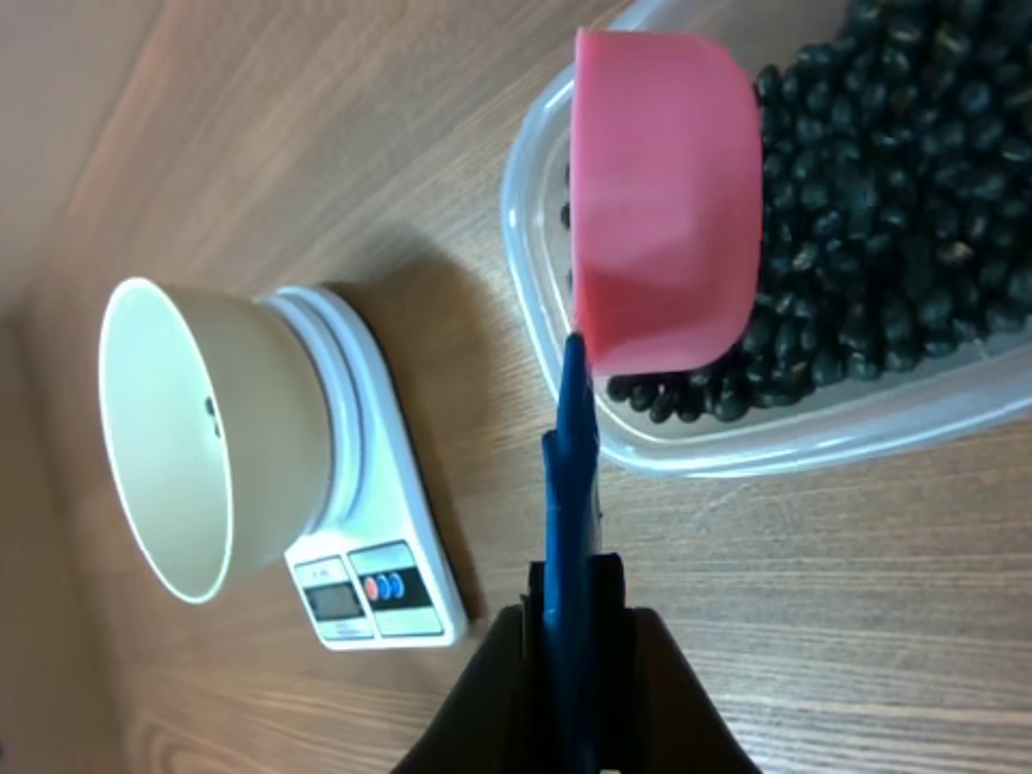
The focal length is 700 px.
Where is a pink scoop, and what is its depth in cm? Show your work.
Position in the image: (665, 110)
Endpoints: (572, 202), (760, 202)
Size in pixels = 760 - 572 = 188 px
True size ≈ 3.5 cm
Depth = focal length · true size / size in pixels = 700 · 3.5 / 188 = 13.0 cm
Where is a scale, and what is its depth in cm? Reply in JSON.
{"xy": [368, 566], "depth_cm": 39.6}
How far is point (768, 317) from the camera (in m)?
0.198
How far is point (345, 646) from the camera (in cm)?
44.1
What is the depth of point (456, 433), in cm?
35.9
